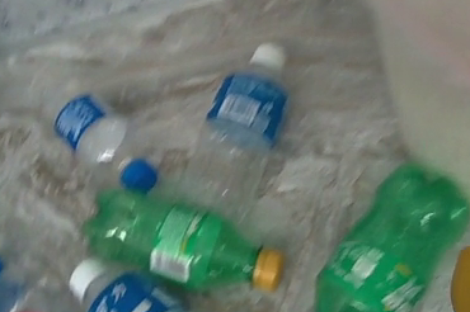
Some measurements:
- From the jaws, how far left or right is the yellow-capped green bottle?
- Relative to the jaws, the side-to-side position of the yellow-capped green bottle is 107 mm right.
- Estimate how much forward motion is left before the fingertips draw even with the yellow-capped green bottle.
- Depth-wise, along the approach, the yellow-capped green bottle lies in front of the fingers by 162 mm.
